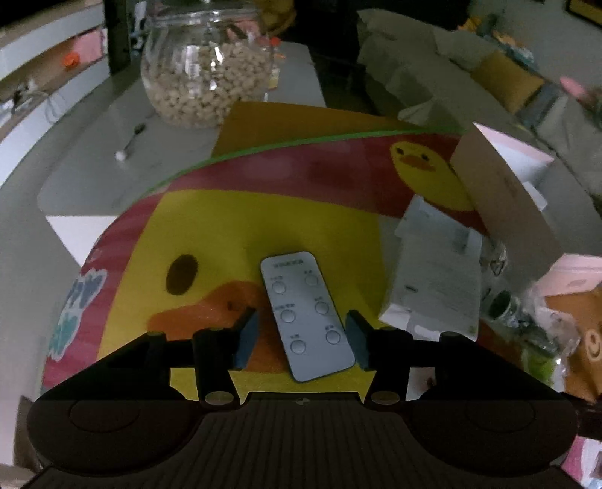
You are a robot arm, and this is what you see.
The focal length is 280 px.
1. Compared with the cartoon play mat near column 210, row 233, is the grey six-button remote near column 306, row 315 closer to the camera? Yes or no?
Yes.
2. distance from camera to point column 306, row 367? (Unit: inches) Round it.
6 in.
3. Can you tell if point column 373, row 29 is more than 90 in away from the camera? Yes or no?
No.
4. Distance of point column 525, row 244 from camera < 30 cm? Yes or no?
Yes.
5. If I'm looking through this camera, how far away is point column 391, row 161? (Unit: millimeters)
292 mm.
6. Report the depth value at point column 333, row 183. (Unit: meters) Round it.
0.25 m.
